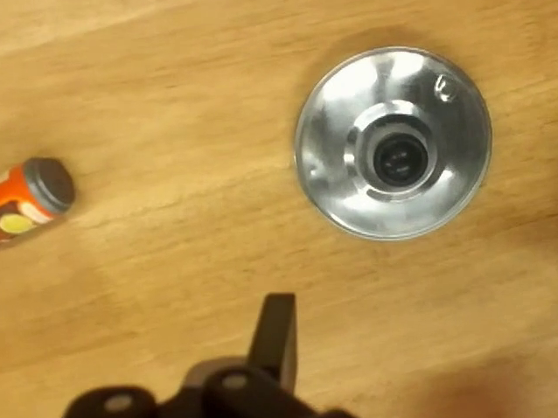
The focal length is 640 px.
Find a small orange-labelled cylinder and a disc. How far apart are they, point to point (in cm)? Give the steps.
Small orange-labelled cylinder: pixel (23, 199), depth ≈ 28.4 cm
Disc: pixel (392, 147), depth ≈ 29.2 cm
Difference in the image plane ≈ 16.6 cm
Depth difference = 29.2 − 28.4 = 0.8 cm
Total distance = √(difference in the image plane² + depth difference²) = √(16.6² + 0.8²) = 16.6 cm
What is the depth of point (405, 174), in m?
0.293
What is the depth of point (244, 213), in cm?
32.6
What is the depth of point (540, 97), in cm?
31.3
